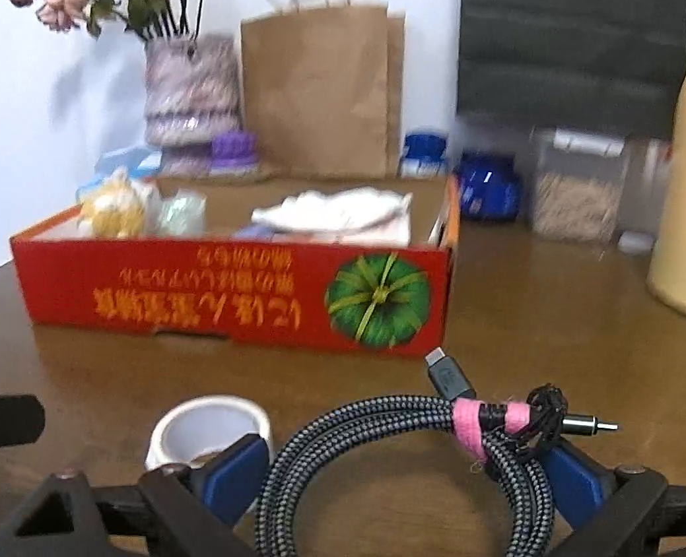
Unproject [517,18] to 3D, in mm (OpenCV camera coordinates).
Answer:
(172, -278, 438)

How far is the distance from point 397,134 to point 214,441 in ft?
1.598

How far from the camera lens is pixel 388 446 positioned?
0.212 metres

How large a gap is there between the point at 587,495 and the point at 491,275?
1.069ft

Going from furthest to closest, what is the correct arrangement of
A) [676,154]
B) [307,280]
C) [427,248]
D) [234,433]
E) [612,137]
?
[612,137] → [676,154] → [307,280] → [427,248] → [234,433]

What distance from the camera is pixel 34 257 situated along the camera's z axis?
1.012ft

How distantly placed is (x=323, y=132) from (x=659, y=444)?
49.1 centimetres

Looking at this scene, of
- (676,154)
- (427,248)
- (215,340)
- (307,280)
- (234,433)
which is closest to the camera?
(234,433)

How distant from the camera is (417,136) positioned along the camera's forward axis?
57.0cm

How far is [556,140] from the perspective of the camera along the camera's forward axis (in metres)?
0.463

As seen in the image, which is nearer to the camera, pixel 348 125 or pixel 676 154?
pixel 676 154

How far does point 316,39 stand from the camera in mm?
544

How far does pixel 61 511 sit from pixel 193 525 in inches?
1.21

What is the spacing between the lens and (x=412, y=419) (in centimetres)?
14.2

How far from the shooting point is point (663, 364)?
0.264 metres

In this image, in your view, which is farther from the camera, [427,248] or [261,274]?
[261,274]

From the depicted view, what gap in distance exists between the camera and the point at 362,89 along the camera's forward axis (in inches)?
21.71

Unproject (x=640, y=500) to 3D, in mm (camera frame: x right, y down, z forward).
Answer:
(52, 38, 68)

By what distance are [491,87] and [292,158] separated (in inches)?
10.12

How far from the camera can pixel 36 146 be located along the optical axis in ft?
2.680

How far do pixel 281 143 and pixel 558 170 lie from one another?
33.4cm

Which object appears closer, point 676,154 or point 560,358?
point 560,358

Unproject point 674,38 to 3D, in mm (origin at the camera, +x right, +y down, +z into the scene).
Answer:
(330, -263, 380)
